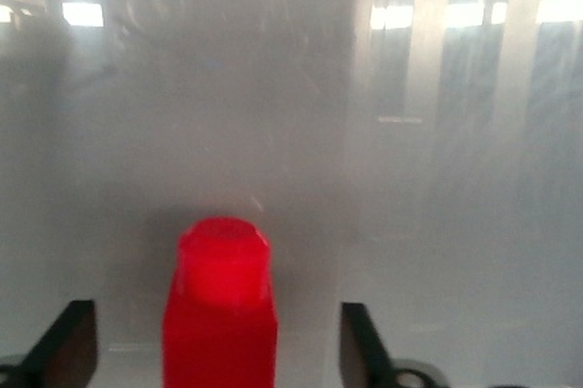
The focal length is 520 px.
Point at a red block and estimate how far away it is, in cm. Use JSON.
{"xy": [220, 382], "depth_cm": 13.4}
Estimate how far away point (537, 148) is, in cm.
16.1
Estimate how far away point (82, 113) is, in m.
0.155
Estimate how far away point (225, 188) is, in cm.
16.1
